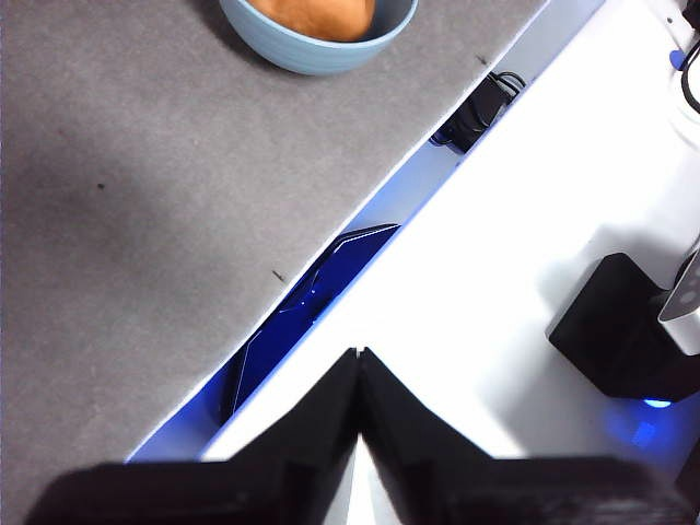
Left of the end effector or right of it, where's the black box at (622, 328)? Right
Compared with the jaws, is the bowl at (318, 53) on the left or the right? Left
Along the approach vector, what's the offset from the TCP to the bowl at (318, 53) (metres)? 0.185 m
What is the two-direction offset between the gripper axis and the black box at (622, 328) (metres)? 0.176 m to the right / 0.087 m down
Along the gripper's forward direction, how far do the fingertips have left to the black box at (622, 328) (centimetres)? 19.2 cm
